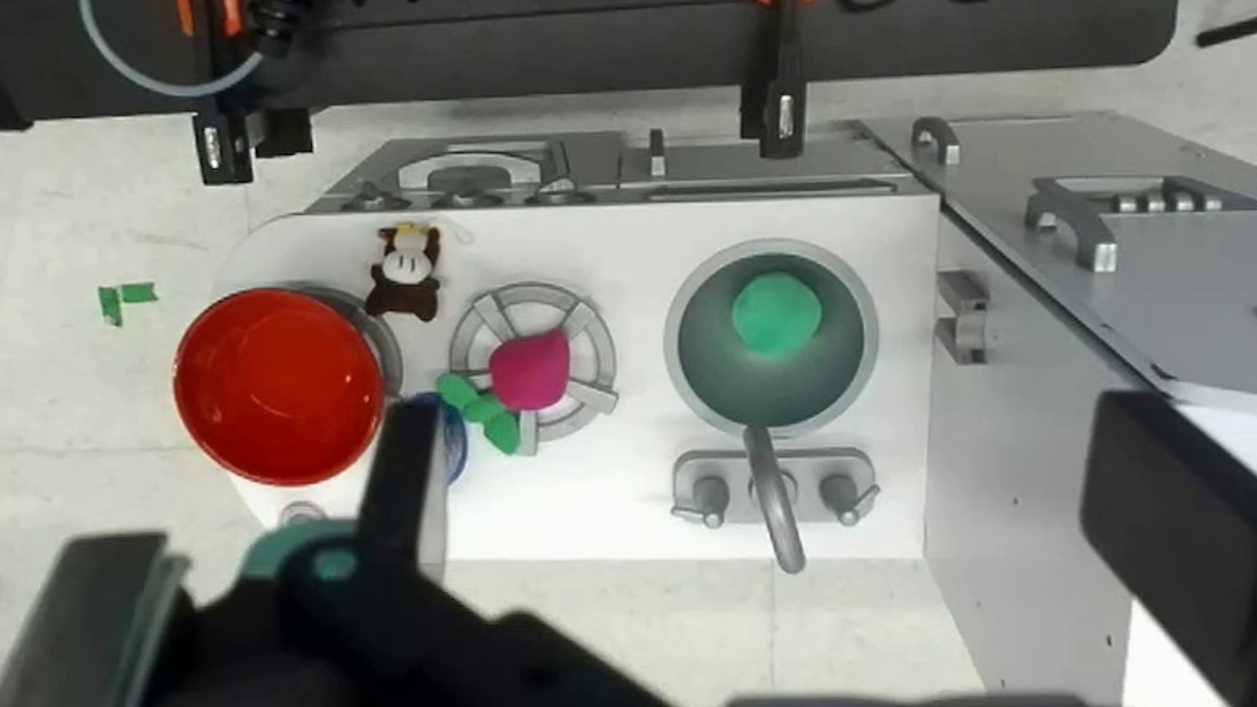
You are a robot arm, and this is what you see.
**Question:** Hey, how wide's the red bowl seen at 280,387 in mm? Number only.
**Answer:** 157

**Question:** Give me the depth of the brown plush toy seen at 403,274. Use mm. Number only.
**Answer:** 896

